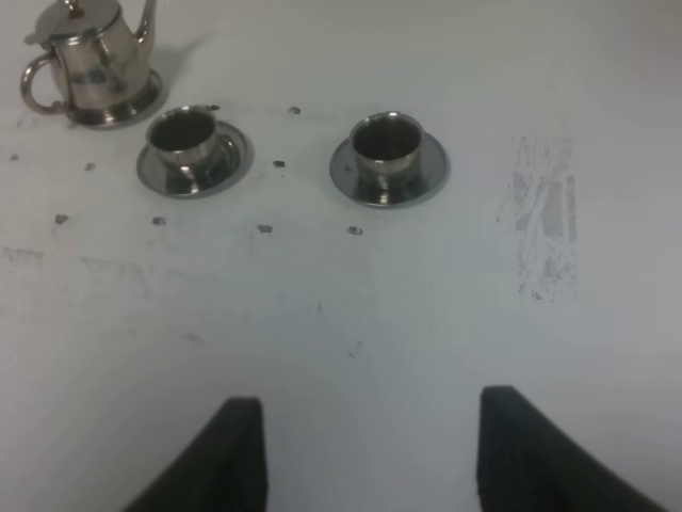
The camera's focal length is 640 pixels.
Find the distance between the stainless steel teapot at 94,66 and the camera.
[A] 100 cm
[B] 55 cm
[B]
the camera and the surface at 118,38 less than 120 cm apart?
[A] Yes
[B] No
[A]
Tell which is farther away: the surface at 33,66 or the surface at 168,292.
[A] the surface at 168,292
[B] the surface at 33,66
[B]
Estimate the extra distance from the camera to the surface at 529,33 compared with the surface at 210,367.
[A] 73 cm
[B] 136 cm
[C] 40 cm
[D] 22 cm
[D]
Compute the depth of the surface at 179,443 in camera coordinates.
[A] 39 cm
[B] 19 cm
[A]
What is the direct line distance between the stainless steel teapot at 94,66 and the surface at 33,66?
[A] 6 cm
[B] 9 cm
[B]
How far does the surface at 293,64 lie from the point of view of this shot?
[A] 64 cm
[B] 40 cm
[A]
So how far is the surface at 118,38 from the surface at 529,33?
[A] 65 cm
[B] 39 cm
[B]
